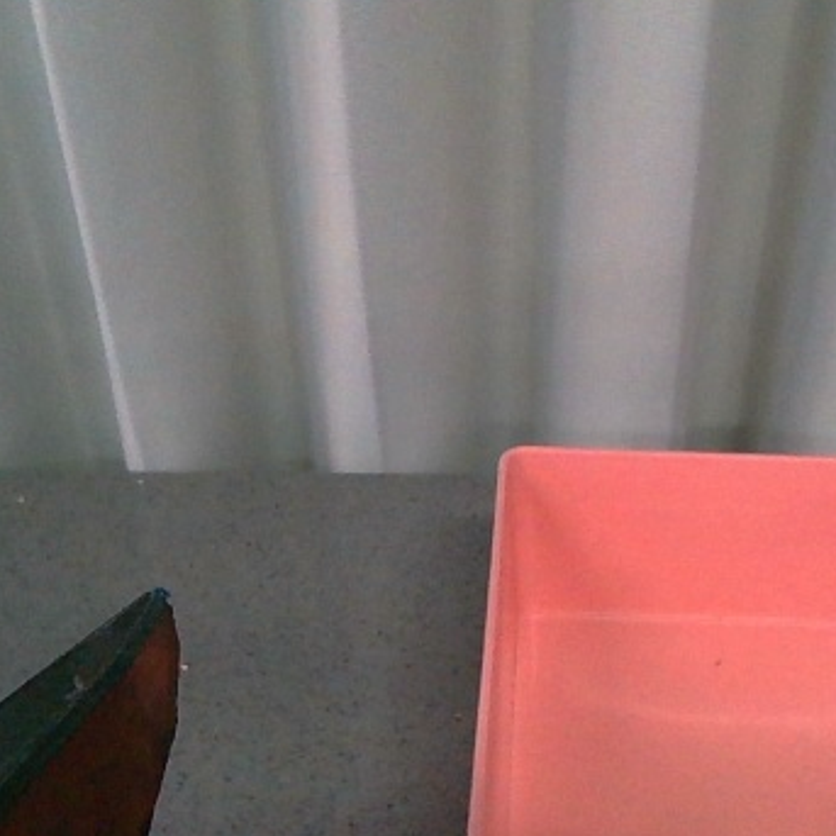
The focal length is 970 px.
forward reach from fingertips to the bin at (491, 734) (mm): 172
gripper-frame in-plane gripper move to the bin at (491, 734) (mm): left 7 and down 214
